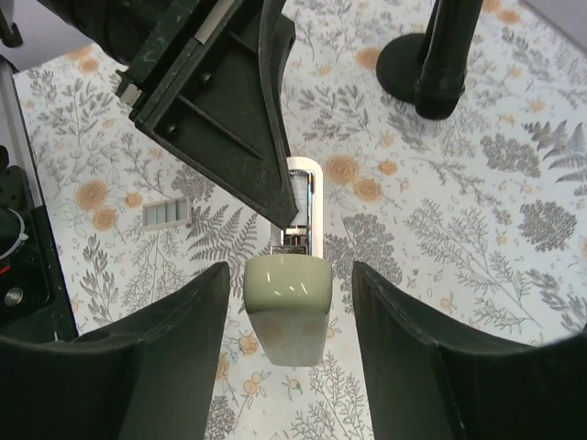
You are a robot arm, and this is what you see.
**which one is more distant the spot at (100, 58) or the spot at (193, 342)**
Seen from the camera, of the spot at (100, 58) and the spot at (193, 342) the further one is the spot at (100, 58).

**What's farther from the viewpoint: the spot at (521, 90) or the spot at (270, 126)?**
Out of the spot at (521, 90) and the spot at (270, 126), the one further from the camera is the spot at (521, 90).

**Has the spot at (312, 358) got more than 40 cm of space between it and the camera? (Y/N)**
N

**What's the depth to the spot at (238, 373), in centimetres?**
The z-distance from the camera to the spot at (238, 373) is 34.7 cm.

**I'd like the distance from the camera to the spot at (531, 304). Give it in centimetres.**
The distance between the lens and the spot at (531, 304) is 35.3 cm.

